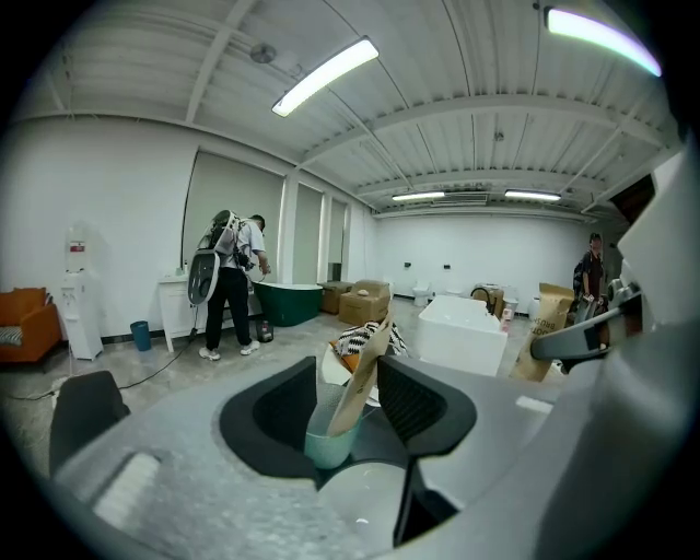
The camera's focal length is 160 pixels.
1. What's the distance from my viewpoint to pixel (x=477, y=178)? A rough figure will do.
2.3m from the camera.
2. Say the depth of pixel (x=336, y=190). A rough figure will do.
Somewhere near 3.7m.
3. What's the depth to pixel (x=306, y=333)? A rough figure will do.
Close to 2.2m.
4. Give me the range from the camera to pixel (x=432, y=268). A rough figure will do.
4.3m.
